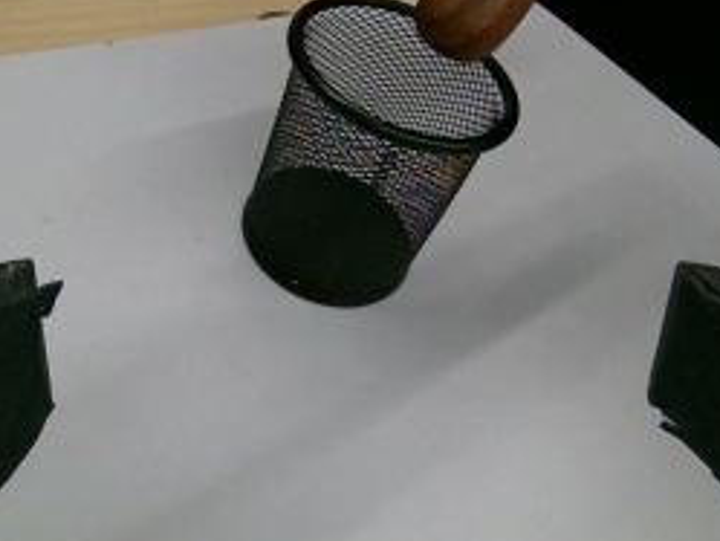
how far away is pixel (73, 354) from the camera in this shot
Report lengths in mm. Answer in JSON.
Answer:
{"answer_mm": 222}
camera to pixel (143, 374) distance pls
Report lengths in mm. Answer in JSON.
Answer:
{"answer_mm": 227}
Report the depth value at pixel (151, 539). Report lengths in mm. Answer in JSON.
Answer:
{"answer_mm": 194}
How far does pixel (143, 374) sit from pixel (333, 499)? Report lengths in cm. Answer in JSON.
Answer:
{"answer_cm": 8.3}
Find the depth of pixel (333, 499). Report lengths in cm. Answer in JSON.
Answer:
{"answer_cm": 22.4}
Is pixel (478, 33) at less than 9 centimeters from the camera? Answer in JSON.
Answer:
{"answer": false}
